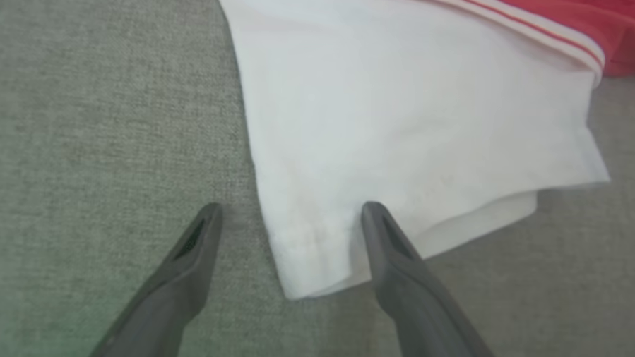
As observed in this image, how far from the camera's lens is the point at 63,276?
3.86 inches

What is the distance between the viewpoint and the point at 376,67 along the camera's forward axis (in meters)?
0.140

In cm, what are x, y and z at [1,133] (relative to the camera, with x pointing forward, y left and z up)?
(10.3, 10.4, 1.5)

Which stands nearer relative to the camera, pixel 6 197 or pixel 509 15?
pixel 6 197

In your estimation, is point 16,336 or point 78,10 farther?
point 78,10

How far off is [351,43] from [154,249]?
10.7 centimetres

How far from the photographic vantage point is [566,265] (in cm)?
14.9

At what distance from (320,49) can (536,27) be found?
9.7 centimetres

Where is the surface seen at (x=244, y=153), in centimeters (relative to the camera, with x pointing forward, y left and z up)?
(12.4, 2.6, 0.9)

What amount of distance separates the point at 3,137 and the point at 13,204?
2.3 centimetres

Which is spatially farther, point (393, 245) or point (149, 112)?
point (149, 112)

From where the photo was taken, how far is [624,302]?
0.154 m

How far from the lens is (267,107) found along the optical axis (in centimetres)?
12.5

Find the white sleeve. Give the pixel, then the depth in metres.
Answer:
(400,118), 0.135 metres

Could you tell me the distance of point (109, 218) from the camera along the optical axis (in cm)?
10.6

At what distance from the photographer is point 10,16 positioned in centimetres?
11.1

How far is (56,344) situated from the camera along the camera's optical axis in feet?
0.305

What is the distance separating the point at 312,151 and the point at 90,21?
9.4 cm
